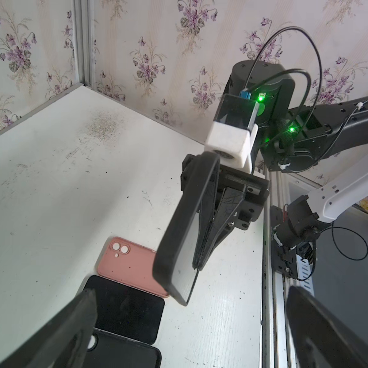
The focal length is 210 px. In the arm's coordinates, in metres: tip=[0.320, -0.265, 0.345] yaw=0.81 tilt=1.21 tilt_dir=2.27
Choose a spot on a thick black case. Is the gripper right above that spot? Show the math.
Thick black case: at (185, 210)
Where the gripper would land: (134, 359)
Error right in the picture ~ -0.008 m, ignoring height (the point only appears right of the landing spot because of the viewpoint)
Error up in the picture ~ 0.033 m
Picture right, in the arm's axes = (cos(yaw), sin(yaw)) = (cos(0.81), sin(0.81)) = (0.689, 0.724)
Picture up, in the arm's axes = (-sin(yaw), cos(yaw)) = (-0.724, 0.689)
Move = error right * picture right + error up * picture up = -0.008 * (0.689, 0.724) + 0.033 * (-0.724, 0.689) = (-0.029, 0.017) m
New position = tip + move = (0.320, -0.265) + (-0.029, 0.017) = (0.291, -0.248) m
Distance to move = sqrt((-0.029)**2 + 0.017**2) = 0.034 m
Lined up (within 0.02 m)? 0.034 >= 0.02, so no
